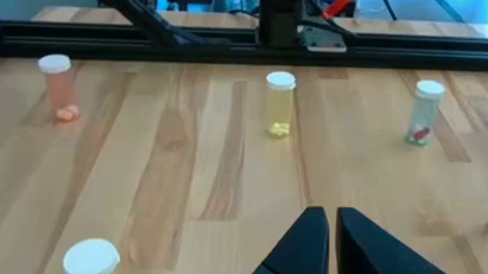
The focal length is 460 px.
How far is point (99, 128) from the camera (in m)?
0.442
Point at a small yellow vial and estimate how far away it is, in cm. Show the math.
Location: (279, 79)
Opposite edges: (280, 71), (280, 137)
Span in pixels = 137 − 71 = 66 px
Actual span ≈ 6.4 cm
Distance from the camera = focal length × actual span ÷ span in pixels = 460 × 6.4 ÷ 66 = 44.6 cm
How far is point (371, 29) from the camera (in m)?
0.676
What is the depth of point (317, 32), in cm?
61.0
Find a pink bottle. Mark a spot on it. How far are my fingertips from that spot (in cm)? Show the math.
Where the fingertips would meet: at (340, 232), depth ≈ 10.9 cm
Pink bottle: at (56, 61), depth ≈ 42.7 cm
Forward = object depth − fingertip depth = 42.7 − 10.9 = 31.8 cm
Right of the fingertips ≈ -23.8 cm
Down from the fingertips ≈ -10.7 cm
Total distance = √(forward² + right² + down²) = √(31.8² + (-23.8)² + (-10.7)²) = 41.1 cm
